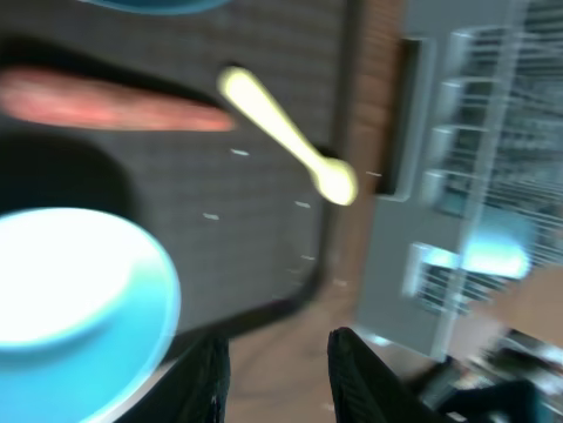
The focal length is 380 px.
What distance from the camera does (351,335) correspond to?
0.087 meters

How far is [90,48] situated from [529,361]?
344.1 centimetres

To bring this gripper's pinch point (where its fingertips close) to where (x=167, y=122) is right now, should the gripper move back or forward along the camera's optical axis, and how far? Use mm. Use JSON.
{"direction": "forward", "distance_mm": 119}

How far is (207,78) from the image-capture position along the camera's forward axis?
243 mm

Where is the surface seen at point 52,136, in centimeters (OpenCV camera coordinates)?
(-12.0, -3.9, 19.5)

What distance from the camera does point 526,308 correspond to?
887 millimetres

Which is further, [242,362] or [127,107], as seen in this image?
[242,362]

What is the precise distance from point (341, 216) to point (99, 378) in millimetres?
246

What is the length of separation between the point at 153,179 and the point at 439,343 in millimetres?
298

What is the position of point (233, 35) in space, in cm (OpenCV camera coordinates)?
(-3.1, -11.5, 24.8)

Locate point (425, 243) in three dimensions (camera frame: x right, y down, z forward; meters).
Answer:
(0.135, 0.030, 0.361)

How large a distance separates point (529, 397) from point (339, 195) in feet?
6.488

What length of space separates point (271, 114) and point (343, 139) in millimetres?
93

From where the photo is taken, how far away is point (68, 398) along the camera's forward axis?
20.4 centimetres

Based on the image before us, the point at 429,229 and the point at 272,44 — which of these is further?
the point at 429,229

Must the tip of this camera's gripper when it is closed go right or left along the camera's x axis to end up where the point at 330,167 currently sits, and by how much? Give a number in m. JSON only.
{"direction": "right", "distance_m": 0.042}

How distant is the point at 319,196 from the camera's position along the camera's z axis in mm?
340

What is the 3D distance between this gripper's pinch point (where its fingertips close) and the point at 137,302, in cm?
15.8

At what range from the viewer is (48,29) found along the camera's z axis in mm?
183

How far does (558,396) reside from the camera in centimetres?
251.3

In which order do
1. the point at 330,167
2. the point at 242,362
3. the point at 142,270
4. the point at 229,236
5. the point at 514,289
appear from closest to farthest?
the point at 142,270 < the point at 229,236 < the point at 330,167 < the point at 242,362 < the point at 514,289

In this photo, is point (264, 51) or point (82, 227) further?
point (264, 51)

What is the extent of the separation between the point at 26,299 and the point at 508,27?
378 mm

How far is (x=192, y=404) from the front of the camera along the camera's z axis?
0.063 meters

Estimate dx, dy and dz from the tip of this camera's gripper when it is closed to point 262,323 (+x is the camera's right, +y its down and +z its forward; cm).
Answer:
(-1.4, 6.3, 23.5)

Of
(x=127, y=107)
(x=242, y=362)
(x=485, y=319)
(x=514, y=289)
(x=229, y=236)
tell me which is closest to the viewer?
(x=127, y=107)

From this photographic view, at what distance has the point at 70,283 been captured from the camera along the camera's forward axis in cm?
21.8
